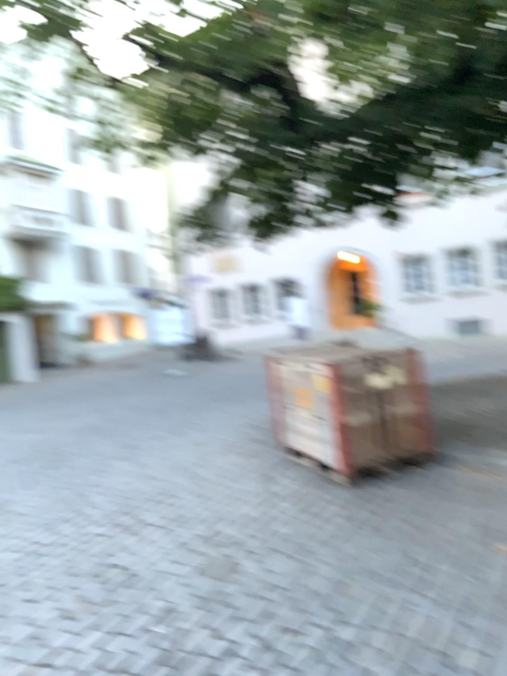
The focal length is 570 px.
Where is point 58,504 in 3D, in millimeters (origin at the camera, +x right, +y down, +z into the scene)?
(-1502, 1344, 4395)

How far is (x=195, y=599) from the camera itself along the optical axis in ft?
9.30

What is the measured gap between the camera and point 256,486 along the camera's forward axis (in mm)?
4512

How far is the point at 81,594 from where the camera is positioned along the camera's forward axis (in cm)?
302

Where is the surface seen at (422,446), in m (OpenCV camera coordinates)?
(1.31, 0.89, 4.37)

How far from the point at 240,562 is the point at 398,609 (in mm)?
978

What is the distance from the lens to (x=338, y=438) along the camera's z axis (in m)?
4.48

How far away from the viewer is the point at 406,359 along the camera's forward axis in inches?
175

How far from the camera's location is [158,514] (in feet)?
13.3

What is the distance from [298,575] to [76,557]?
4.71 ft

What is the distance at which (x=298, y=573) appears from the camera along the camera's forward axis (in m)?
2.98

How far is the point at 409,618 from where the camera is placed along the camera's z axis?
244 cm

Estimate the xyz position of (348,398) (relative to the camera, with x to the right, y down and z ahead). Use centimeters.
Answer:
(79, 56, 468)

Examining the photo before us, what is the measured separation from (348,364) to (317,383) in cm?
30

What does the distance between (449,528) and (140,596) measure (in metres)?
1.83

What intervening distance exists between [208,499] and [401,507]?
55.5 inches

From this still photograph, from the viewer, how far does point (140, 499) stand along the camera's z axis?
4387 millimetres
